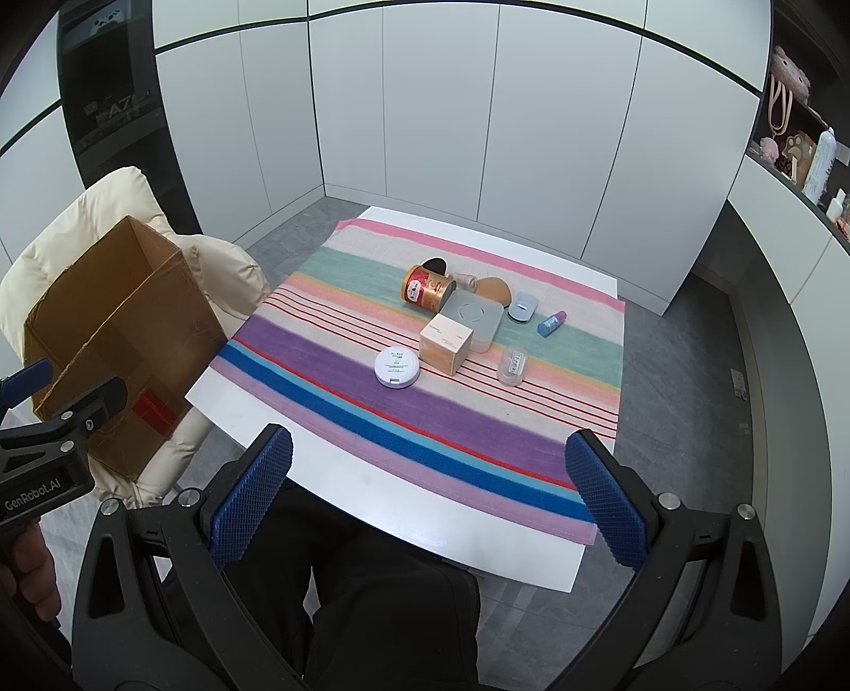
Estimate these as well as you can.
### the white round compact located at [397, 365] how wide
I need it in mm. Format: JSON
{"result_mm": 55}

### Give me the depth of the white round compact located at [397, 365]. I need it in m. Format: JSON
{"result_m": 0.398}

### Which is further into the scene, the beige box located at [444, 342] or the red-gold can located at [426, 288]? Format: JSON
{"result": "red-gold can"}

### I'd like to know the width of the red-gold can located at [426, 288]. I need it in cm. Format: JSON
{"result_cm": 6.6}

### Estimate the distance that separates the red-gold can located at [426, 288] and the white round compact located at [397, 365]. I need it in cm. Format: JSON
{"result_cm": 11.6}

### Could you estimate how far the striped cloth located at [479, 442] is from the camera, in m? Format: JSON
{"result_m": 0.354}

